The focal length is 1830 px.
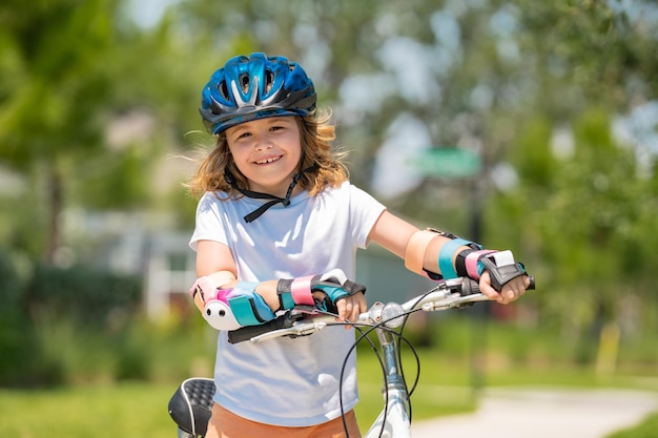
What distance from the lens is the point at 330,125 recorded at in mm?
6642

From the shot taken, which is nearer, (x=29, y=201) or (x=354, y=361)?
(x=354, y=361)

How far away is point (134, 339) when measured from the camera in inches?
1177

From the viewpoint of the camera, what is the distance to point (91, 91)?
1280 inches

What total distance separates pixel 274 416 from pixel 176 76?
31656 millimetres

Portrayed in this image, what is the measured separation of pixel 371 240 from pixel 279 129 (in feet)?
1.64

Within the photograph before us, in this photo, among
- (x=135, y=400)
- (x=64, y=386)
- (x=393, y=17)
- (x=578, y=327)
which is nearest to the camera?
(x=135, y=400)

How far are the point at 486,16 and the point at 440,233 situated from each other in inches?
2568

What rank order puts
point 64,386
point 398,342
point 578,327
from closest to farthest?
point 398,342
point 64,386
point 578,327

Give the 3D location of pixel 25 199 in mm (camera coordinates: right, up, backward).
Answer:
(-9320, 614, -56135)

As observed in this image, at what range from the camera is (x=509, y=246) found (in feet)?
213

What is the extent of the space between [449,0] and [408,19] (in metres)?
2.06

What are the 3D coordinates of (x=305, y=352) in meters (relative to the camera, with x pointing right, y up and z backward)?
(-0.08, -0.44, -6.01)

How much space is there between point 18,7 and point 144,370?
6114 millimetres

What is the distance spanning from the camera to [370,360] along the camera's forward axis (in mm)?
42115

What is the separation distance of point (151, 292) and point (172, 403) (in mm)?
45548

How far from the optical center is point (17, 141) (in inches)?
1101

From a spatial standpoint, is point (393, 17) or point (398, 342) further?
point (393, 17)

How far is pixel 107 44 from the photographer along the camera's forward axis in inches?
1121

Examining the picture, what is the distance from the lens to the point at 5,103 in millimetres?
28689

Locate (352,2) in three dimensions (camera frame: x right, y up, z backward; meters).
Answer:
(0.86, 7.87, -66.37)

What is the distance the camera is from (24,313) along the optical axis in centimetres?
2903

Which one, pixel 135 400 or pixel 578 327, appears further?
pixel 578 327
